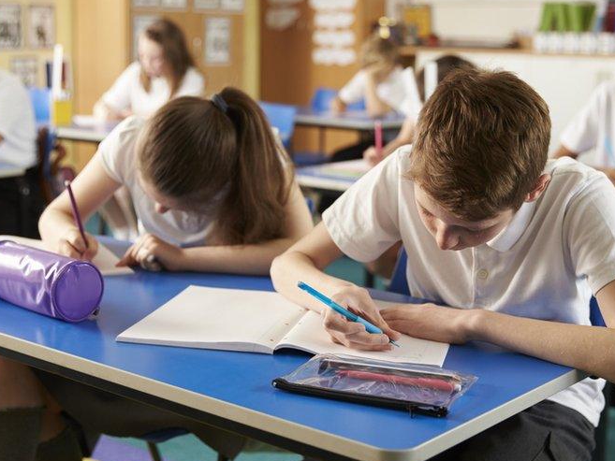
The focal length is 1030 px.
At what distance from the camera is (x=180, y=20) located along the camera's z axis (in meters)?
7.22

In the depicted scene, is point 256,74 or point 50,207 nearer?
point 50,207

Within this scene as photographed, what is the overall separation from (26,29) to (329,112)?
7.37 feet

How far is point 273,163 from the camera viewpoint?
6.51ft

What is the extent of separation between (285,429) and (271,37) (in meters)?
7.14

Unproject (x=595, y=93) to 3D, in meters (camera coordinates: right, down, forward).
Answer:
(0.89, -0.42, 3.18)

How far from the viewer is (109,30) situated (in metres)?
6.83

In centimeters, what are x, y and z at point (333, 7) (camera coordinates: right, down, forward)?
(20, -167, 769)

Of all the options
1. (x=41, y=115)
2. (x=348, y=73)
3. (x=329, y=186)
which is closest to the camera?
(x=329, y=186)

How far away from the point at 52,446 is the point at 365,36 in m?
6.10

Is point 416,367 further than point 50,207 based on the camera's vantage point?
No

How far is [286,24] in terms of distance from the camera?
7.97 metres

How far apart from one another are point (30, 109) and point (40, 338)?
2123 millimetres

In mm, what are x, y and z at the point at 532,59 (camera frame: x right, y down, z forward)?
(1492, -1138, 6856)

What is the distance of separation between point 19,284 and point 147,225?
2.06ft

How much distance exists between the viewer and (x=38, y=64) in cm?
674

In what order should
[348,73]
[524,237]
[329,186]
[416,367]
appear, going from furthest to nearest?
[348,73], [329,186], [524,237], [416,367]

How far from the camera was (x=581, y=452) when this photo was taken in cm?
150

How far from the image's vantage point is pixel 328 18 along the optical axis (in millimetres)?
7754

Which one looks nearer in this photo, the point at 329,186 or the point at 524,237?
the point at 524,237

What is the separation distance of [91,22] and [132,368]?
5.91 m

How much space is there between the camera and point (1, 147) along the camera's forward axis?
330 cm

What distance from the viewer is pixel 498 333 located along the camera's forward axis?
4.69ft
